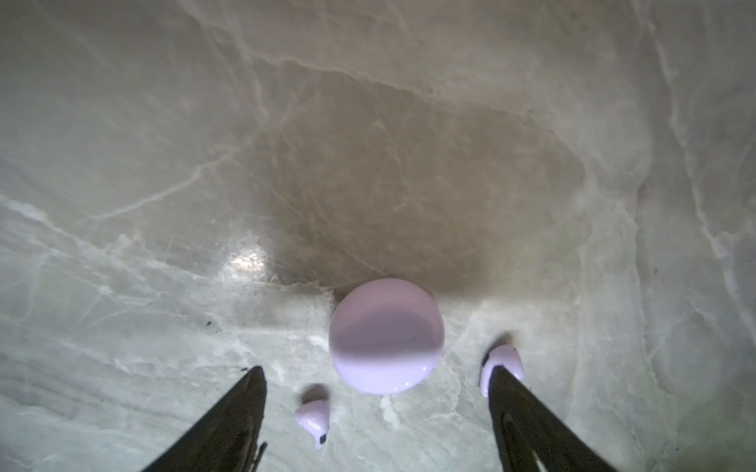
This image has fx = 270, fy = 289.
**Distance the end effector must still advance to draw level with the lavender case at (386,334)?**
14 mm.

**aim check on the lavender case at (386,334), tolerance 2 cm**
Yes.

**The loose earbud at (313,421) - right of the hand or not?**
No.

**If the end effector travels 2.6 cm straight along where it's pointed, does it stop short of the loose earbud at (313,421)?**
No.

